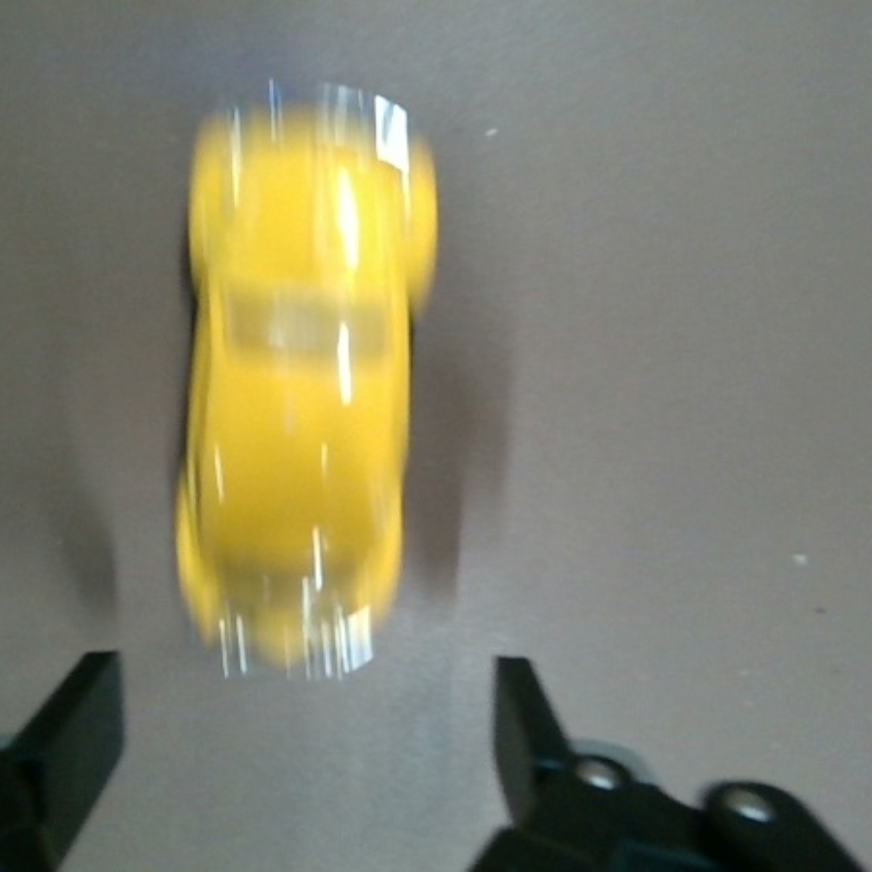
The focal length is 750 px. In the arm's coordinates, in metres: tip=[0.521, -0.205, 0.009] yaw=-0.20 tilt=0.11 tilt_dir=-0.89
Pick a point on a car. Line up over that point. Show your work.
Car: pixel (301, 390)
Where the gripper would land: (313, 672)
Offset right in the picture: about -0.001 m
Offset up in the picture: about 0.068 m
Picture right, in the arm's axes = (cos(yaw), sin(yaw)) = (cos(-0.20), sin(-0.20)) = (0.980, -0.199)
Picture up, in the arm's axes = (-sin(yaw), cos(yaw)) = (0.199, 0.980)
Move = offset right * picture right + offset up * picture up = -0.001 * (0.980, -0.199) + 0.068 * (0.199, 0.980) = (0.013, 0.067) m
Target = tip + move = (0.521, -0.205) + (0.013, 0.067) = (0.534, -0.138) m
Length of the move = sqrt(0.013^2 + 0.067^2) = 0.068 m
Lined up before the move (within 0.02 m)? 0.068 >= 0.02, so no
